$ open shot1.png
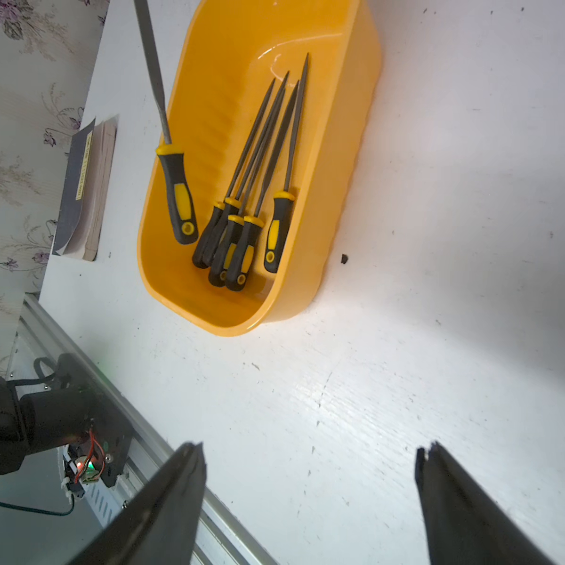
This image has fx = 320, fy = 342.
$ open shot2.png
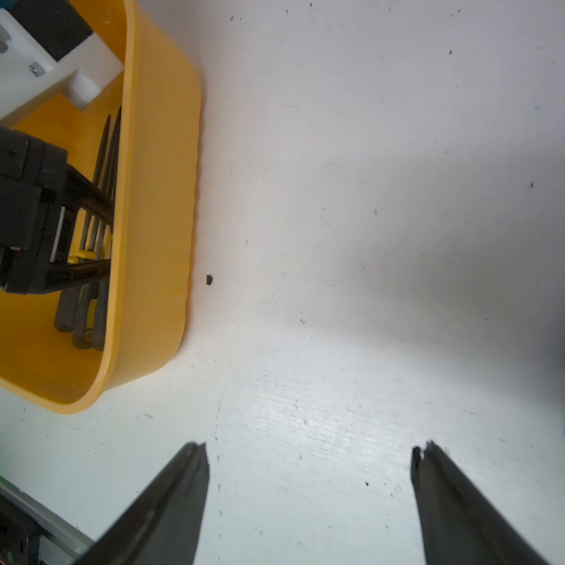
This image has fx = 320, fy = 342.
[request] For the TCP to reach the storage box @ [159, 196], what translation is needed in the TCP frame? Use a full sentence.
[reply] For the jaws to reach the storage box @ [159, 196], they need to travel 8.6 cm left, 4.6 cm up and 12.5 cm forward.
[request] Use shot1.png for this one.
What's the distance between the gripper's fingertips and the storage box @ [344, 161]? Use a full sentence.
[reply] The gap between the jaw tips and the storage box @ [344, 161] is about 17.5 cm.
